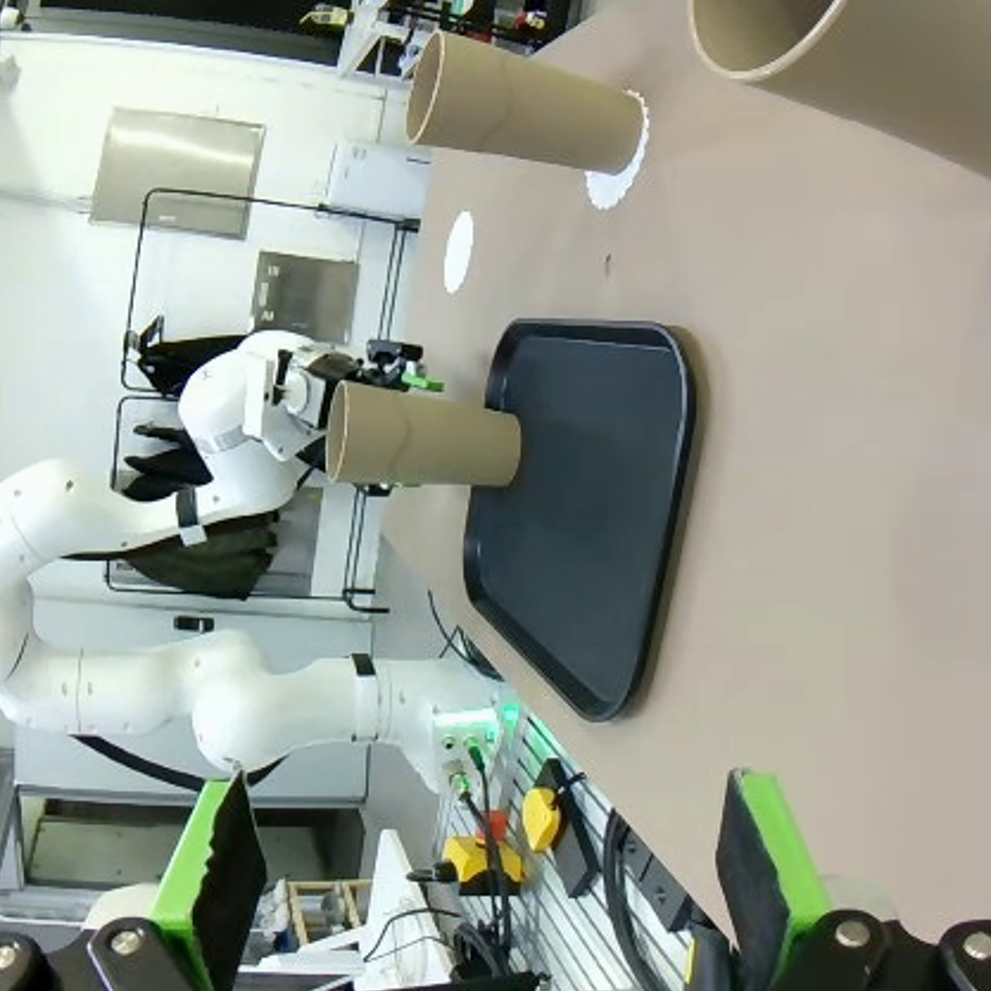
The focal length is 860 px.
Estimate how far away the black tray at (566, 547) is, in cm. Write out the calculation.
Physical size ≈ 26.3 cm
Edge pixels: (549, 679), (602, 324)
Size in the image = √((602 - 549)² + (679 - 324)²) = 359 px
Depth = focal length × physical size / size in the image = 860 × 26.3 / 359 = 63.0 cm
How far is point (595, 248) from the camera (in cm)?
62.6
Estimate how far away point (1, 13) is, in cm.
321.2
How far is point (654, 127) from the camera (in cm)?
54.5
